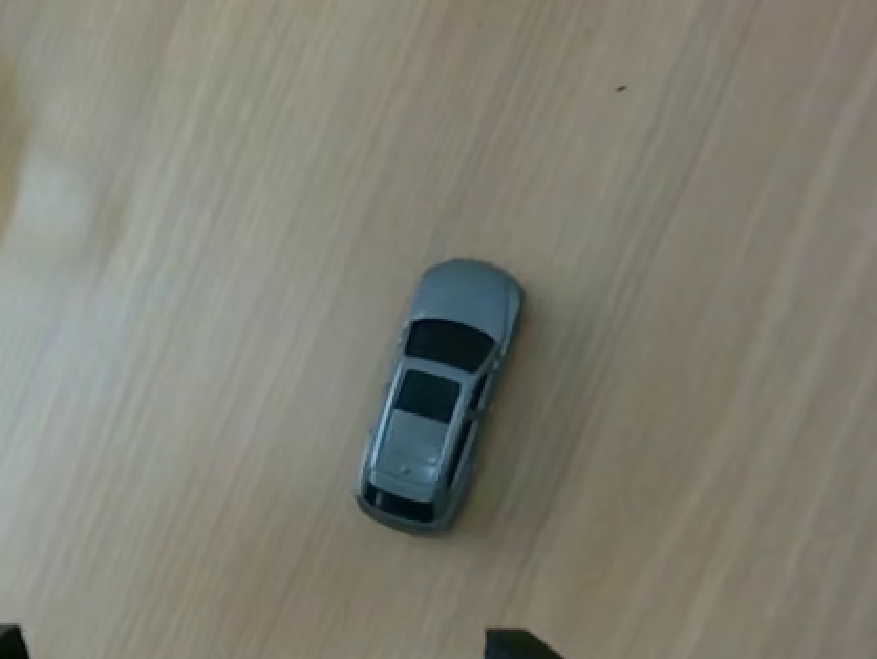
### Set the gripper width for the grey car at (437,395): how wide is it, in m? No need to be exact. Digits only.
0.02

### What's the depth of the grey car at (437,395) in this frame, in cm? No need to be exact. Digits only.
19

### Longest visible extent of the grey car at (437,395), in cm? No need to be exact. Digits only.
7

